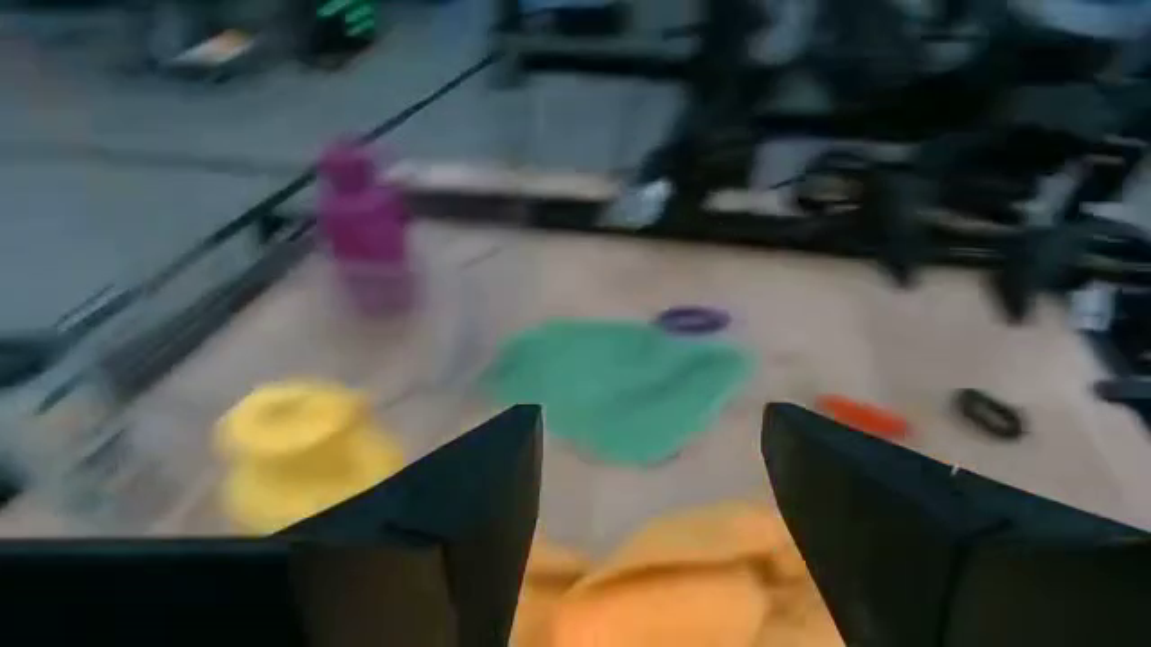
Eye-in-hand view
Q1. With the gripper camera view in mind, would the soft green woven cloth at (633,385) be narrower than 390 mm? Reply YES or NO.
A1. YES

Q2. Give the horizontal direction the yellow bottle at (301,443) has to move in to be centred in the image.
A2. Right

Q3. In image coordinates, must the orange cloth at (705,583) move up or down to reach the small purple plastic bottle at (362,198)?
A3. Up

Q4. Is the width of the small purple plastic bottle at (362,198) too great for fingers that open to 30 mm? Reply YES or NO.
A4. YES

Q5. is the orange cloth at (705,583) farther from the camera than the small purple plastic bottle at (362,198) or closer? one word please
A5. Closer

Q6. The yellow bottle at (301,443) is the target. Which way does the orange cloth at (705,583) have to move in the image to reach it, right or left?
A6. Left

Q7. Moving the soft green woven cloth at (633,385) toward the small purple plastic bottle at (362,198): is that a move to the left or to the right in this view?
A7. Left

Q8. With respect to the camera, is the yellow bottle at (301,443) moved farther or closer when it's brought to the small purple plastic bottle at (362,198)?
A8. Farther

